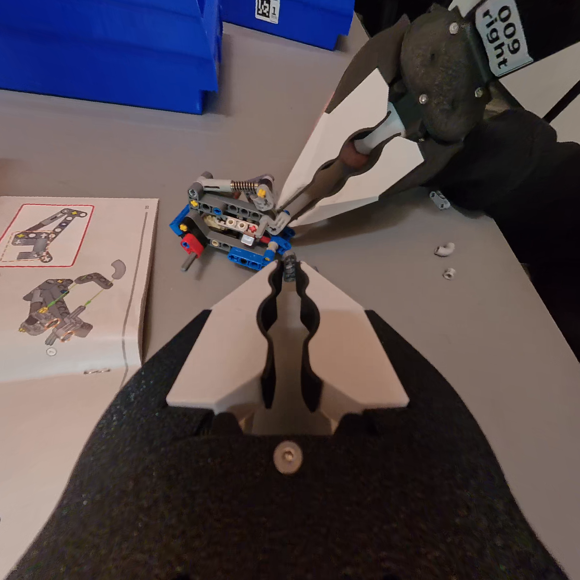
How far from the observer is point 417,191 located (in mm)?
268

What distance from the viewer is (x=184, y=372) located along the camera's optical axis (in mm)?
72

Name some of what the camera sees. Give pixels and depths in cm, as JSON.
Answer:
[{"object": "grey table", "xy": [408, 313], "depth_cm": 19.4}, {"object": "brick assembly", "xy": [230, 221], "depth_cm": 16.3}, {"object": "open instruction booklet", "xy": [72, 276], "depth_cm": 15.2}]

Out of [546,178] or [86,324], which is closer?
[86,324]

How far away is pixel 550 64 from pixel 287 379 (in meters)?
3.519

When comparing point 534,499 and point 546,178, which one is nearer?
point 534,499

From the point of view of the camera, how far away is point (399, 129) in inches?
7.01

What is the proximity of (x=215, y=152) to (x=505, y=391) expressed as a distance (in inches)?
12.50

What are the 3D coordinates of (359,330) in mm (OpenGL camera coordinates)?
(25, -15, -88)

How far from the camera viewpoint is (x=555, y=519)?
0.475 feet

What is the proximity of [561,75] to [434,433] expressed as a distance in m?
3.466

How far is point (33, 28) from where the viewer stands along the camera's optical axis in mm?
189

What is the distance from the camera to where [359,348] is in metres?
0.080

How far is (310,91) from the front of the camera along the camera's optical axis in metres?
0.326

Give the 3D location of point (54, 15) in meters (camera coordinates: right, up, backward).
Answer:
(-0.177, 0.207, -0.183)

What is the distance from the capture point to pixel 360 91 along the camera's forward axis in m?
0.149

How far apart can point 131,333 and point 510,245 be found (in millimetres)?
382

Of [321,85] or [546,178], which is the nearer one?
[546,178]
